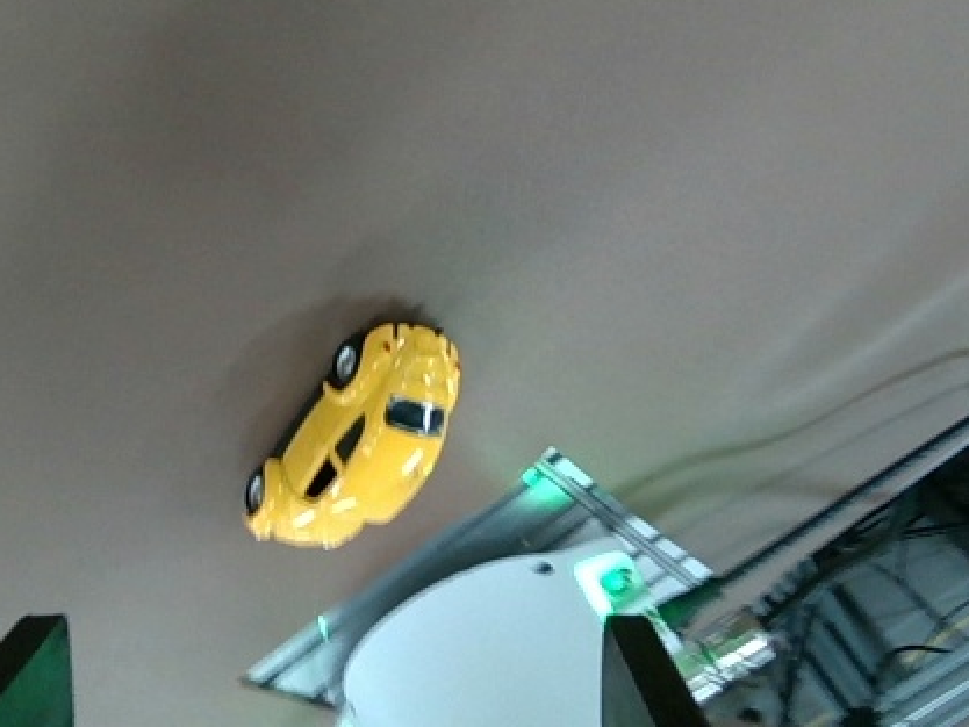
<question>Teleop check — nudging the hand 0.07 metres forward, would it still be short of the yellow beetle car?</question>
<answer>Yes.</answer>
